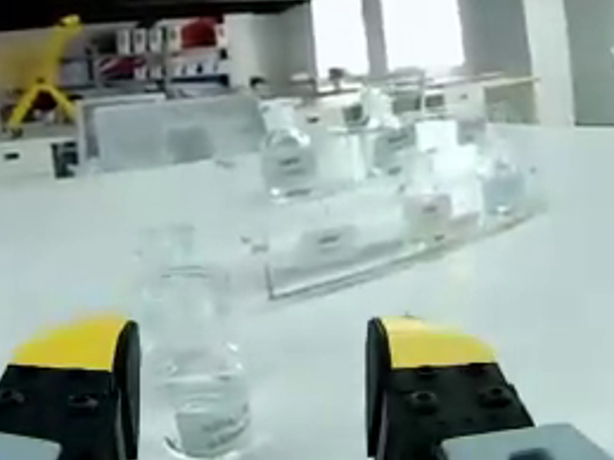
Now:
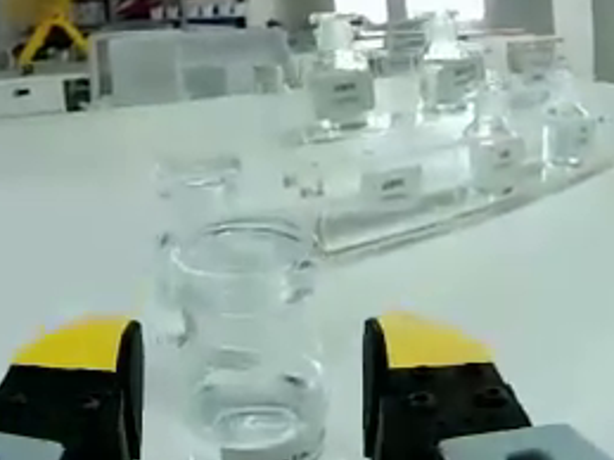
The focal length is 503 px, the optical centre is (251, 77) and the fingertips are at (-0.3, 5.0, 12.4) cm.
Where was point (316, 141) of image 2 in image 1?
[269, 205]
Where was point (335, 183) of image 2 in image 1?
[280, 241]
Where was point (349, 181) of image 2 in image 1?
[291, 239]
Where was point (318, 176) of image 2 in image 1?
[266, 235]
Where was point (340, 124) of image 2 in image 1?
[287, 191]
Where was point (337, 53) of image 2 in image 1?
[285, 130]
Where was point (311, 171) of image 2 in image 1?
[261, 231]
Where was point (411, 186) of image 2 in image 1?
[346, 240]
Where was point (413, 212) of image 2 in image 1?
[352, 260]
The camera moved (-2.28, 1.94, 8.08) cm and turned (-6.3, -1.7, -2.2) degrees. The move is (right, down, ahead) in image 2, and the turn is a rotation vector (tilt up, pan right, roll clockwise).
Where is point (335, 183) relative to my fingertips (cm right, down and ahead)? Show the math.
Match in image 1: (280, 241)
Lens distortion: small
Without the rotation = (280, 241) rotated by (6.3, 1.7, 2.2) degrees = (289, 183)
Parallax in x = 289 − 335 = -46 px
Pixels from centre = 289 − 251 = 38 px
Depth = (focal length × move right − pixels from centre × move ahead) ÷ parallax = (503 × (-2.28) − 38 × 8.08) ÷ (-46) = (-1146.84 − 307.04) ÷ (-46) = -1453.88 ÷ (-46) = 31.6 cm
Right of the camera ≈ 5.4 cm
Down from the camera ≈ 6.9 cm
From the fingertips = (right, down, depth) − fingertips = (5.4, 6.9, 31.6) − (-0.3, 5.0, 12.4) = (5.7, 1.9, 19.2) cm
Would closing now pinch that exact spot? no
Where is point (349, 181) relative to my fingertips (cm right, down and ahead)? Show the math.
Match in image 1: (291, 239)
Lens distortion: small
Without the rotation = (291, 239) rotated by (6.3, 1.7, 2.2) degrees = (300, 182)
Parallax in x = 300 − 349 = -49 px
Pixels from centre = 300 − 251 = 49 px
Depth = (focal length × move right − pixels from centre × move ahead) ÷ parallax = (503 × (-2.28) − 49 × 8.08) ÷ (-49) = (-1146.84 − 395.92) ÷ (-49) = -1542.76 ÷ (-49) = 31.5 cm
Right of the camera ≈ 6.4 cm
Down from the camera ≈ 6.7 cm
From the fingertips = (right, down, depth) − fingertips = (6.4, 6.7, 31.5) − (-0.3, 5.0, 12.4) = (6.7, 1.7, 19.1) cm
Would closing now pinch that exact spot? no
